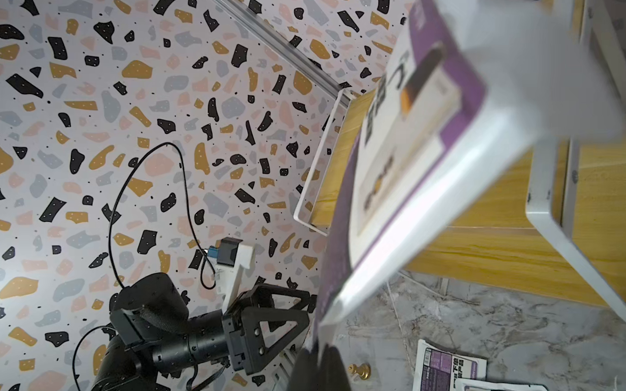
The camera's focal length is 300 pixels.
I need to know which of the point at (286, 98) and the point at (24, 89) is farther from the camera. The point at (286, 98)
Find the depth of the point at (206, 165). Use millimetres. ~779 mm
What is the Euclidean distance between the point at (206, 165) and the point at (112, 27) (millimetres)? ~342 mm
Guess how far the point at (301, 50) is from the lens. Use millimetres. ~818 mm
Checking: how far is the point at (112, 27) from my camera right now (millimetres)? ~668 mm
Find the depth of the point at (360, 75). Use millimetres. ~798 mm
